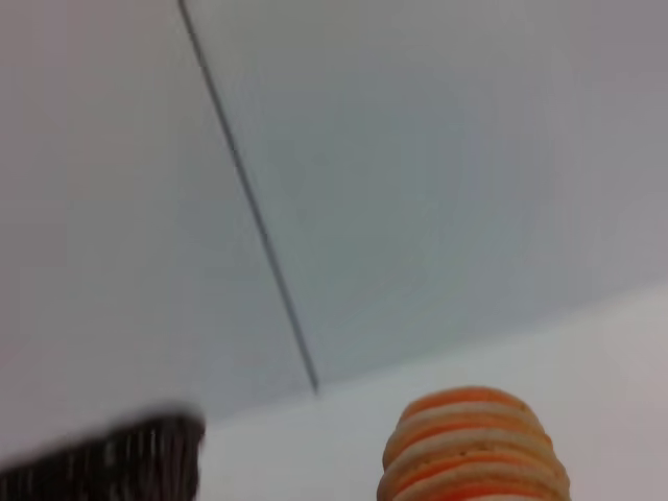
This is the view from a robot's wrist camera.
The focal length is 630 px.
<question>In this picture, how far from the camera is the spot at [110, 267]?</question>
<answer>Close to 0.524 m.</answer>
<question>does the spot at [116, 399] sit further than 0.3 m away from the lens
Return a boolean.</question>
<answer>True</answer>
<question>Could you tell me how far apart the spot at [438, 165] and the spot at [293, 152] really are?</question>
<answer>Approximately 0.113 m.</answer>
<question>what is distance of the spot at [364, 378] to the camera</question>
<answer>The camera is 0.514 m from the spot at [364, 378].</answer>
